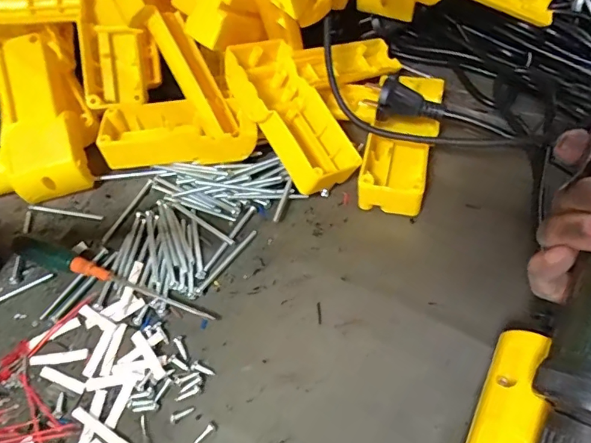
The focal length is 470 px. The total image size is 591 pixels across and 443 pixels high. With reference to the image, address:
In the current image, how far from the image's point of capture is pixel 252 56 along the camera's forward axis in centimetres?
33.8

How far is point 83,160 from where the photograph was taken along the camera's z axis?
1.107 feet

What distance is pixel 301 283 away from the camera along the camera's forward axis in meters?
0.30

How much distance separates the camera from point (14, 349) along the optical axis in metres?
0.28

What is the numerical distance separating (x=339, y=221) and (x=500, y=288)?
0.362ft

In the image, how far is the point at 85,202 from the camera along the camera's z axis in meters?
0.34

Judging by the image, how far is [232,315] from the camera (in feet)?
0.94

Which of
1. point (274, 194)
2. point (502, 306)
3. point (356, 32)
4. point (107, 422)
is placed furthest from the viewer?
point (356, 32)

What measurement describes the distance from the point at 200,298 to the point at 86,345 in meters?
0.07

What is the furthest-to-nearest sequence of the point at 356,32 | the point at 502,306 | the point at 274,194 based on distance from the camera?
the point at 356,32, the point at 274,194, the point at 502,306

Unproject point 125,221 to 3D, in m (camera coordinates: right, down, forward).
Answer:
(-0.120, 0.000, 0.332)

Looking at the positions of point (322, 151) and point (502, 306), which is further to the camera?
point (322, 151)

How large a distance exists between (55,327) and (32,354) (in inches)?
0.74

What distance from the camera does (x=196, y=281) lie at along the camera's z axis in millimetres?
298

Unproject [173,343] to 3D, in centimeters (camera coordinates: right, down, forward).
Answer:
(-7.2, 7.2, 27.6)

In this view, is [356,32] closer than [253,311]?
No

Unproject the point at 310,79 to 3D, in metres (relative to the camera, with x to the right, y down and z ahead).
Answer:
(0.012, -0.109, 0.360)

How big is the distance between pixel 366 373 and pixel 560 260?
117 mm

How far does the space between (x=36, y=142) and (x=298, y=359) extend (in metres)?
0.23

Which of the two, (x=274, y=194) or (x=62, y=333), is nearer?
(x=62, y=333)

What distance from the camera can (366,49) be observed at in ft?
1.26

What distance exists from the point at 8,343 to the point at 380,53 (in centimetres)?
34.3

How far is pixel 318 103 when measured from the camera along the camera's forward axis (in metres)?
0.34
